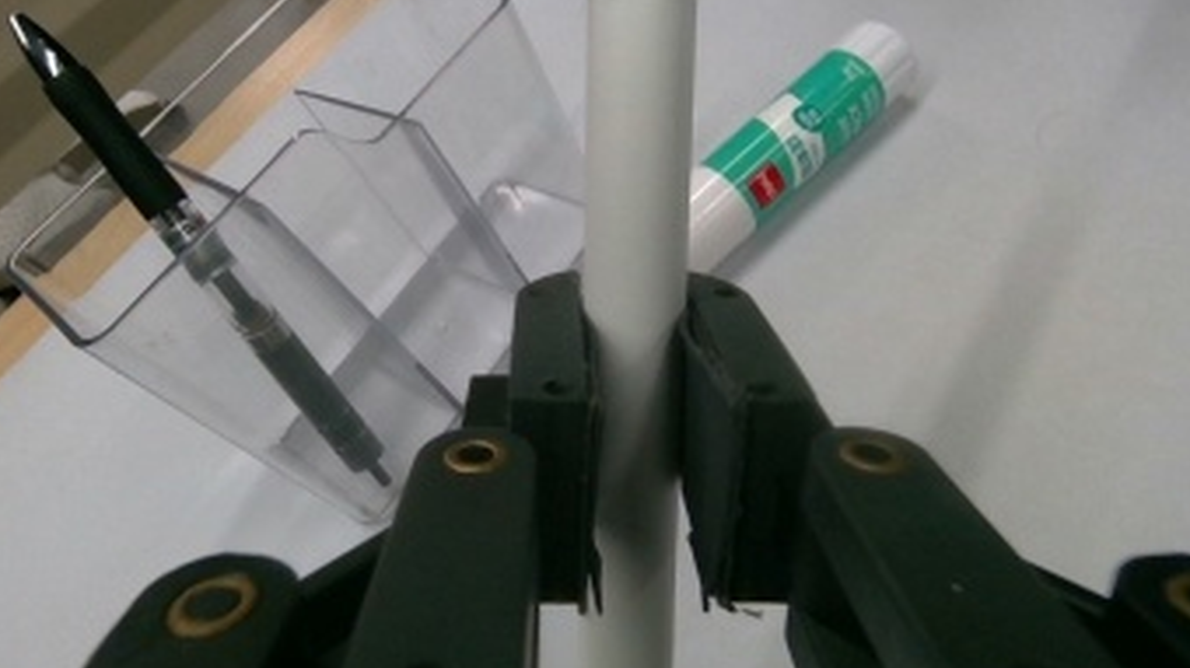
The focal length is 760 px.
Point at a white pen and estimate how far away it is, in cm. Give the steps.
Position in the image: (642, 138)
Opposite edges: (582, 292), (683, 294)
Span in pixels = sqrt((683 - 582)**2 + (294 - 292)**2) = 101 px
True span ~ 1.2 cm
Distance from the camera = focal length * true span / span in pixels = 760 * 1.2 / 101 = 9.0 cm
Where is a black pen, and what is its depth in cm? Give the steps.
Position in the image: (155, 190)
Opposite edges: (15, 16), (386, 485)
Span in pixels = sqrt((386 - 15)**2 + (485 - 16)**2) = 598 px
True span ~ 14.6 cm
Distance from the camera = focal length * true span / span in pixels = 760 * 14.6 / 598 = 18.6 cm
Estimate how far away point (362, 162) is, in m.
0.17
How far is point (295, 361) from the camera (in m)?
0.18
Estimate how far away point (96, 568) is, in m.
0.25
